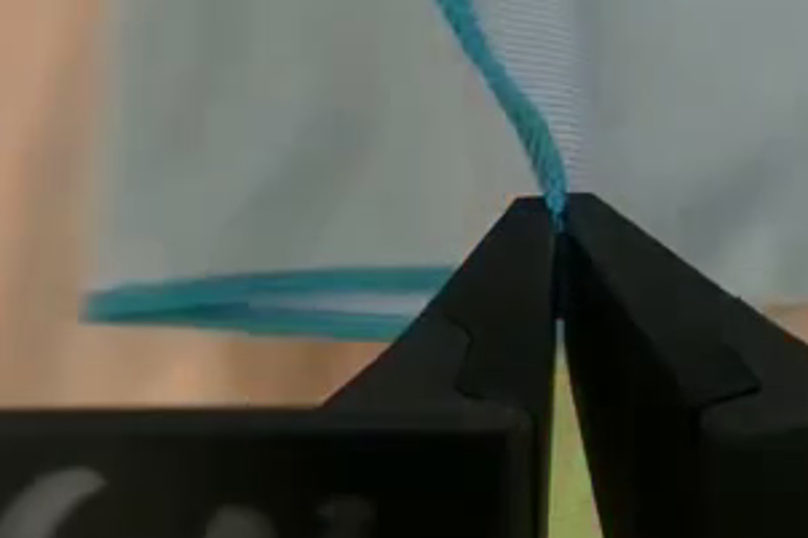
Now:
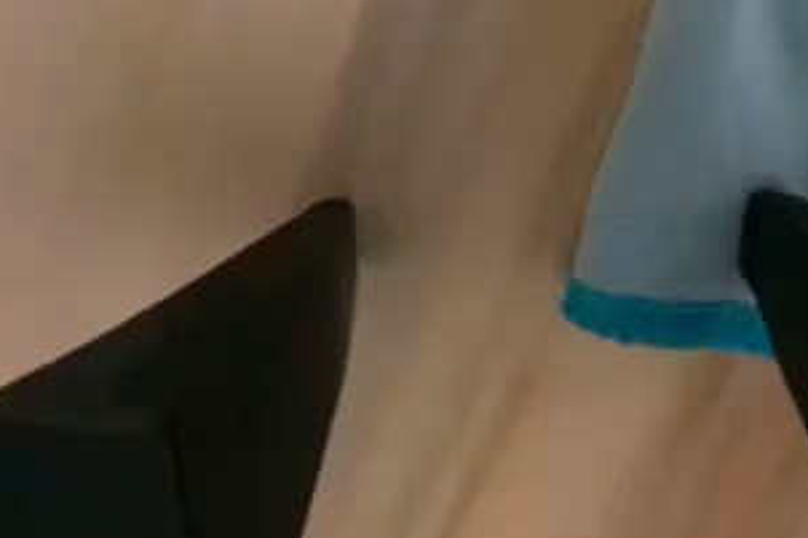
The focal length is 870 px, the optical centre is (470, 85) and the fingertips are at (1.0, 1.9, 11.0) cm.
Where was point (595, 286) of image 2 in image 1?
[124, 287]
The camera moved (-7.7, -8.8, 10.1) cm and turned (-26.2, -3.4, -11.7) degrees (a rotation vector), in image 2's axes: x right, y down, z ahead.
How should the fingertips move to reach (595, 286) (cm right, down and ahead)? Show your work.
Match in image 1: (124, 287)
Lens distortion: small
Corrected for the turn = (124, 287) rotated by (26.2, 3.4, 11.7) degrees = (185, -185)
Parallax in y = -185 - 286 = -471 px
Pixels from centre = -185 - 85 = -270 px
Depth = (focal length · move down - pixels from centre · move ahead) / parallax = (870 · (-8.8) - (-270) · 10.1) / (-471) = (-7656 - (-2727)) / (-471) = -4929 / (-471) = 10.5 cm
Right of the camera = (x - centre x) · depth / focal length = (595 - 470) · 10.5 / 870 = 1.5 cm
Down from the camera = (y - centre y) · depth / focal length = (286 - 85) · 10.5 / 870 = 2.4 cm
From the fingertips = (right, down, depth) - fingertips = (1.5, 2.4, 10.5) - (1.0, 1.9, 11.0) = (0.5, 0.5, -0.5) cm
Between the fingers? yes
